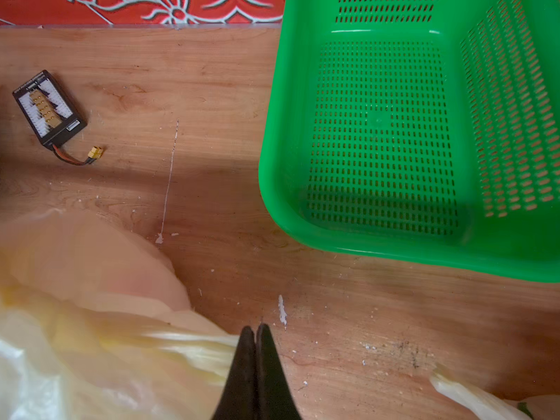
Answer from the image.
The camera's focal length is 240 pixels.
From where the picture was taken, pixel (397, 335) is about 0.26 meters away.
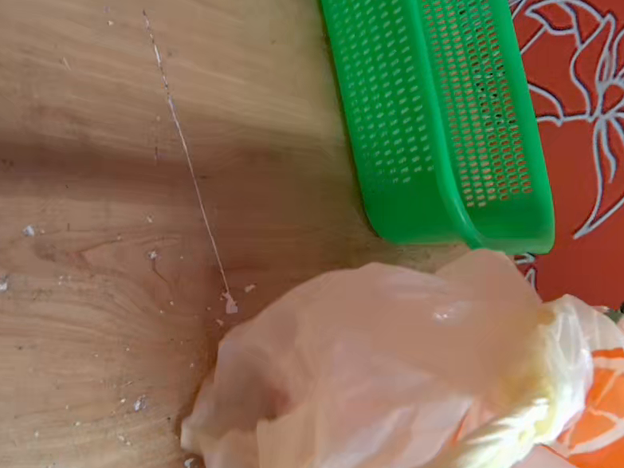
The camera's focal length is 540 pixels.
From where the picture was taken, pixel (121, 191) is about 0.29 meters away.
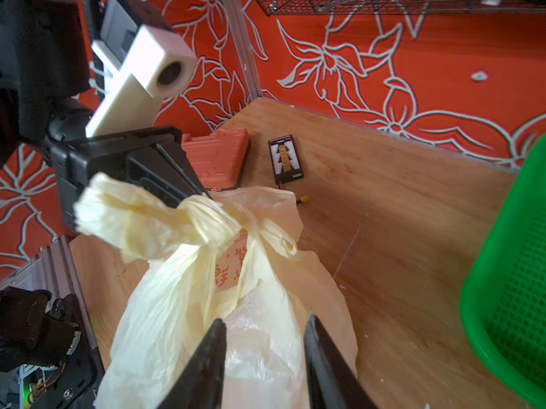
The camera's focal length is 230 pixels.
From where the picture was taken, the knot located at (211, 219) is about 0.13 meters away.
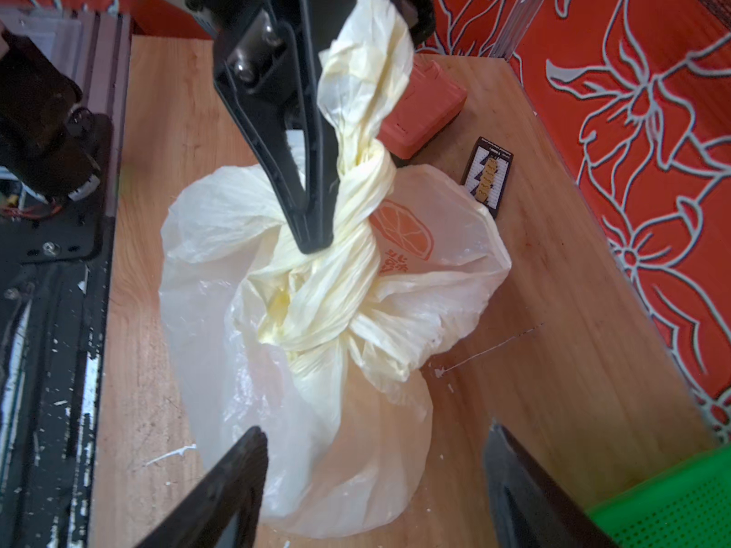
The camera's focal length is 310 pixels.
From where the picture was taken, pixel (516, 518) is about 0.08 meters away.
